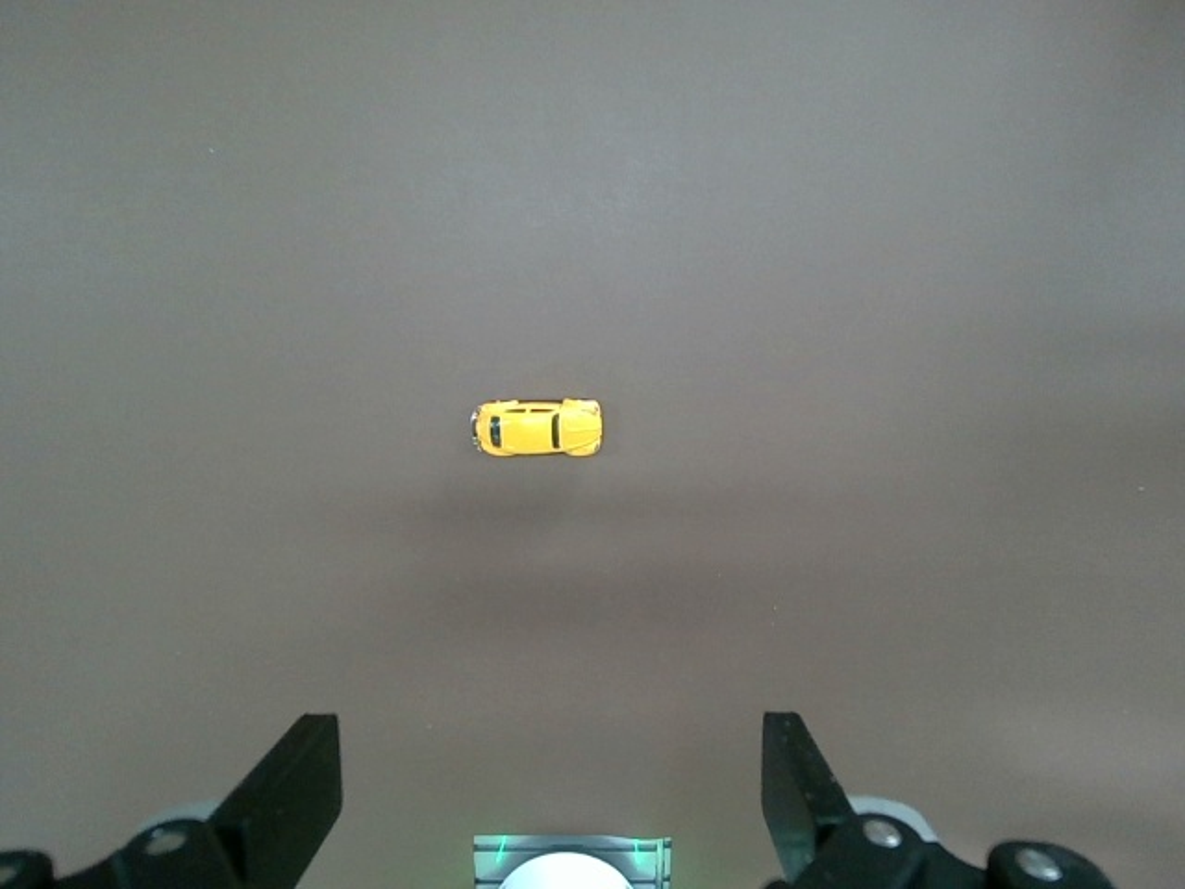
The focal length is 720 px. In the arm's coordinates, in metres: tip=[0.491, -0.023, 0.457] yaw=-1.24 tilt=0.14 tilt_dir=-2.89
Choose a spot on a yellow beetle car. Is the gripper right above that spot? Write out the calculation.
Yellow beetle car: at (508, 426)
Going straight down, the gripper lands at: (591, 404)
Offset right in the image ~ -0.069 m
Offset up in the image ~ -0.013 m
Image right, in the arm's axes = (cos(yaw), sin(yaw)) = (cos(-1.24), sin(-1.24)) = (0.325, -0.946)
Image up, in the arm's axes = (-sin(yaw), cos(yaw)) = (0.946, 0.325)
Move = offset right * image right + offset up * image up = -0.069 * (0.325, -0.946) + (-0.013) * (0.946, 0.325) = (-0.035, 0.061) m
Target = tip + move = (0.491, -0.023) + (-0.035, 0.061) = (0.456, 0.038) m
Length of the move = sqrt((-0.035)**2 + 0.061**2) = 0.070 m
Lined up (within 0.02 m)? 0.070 >= 0.02, so no
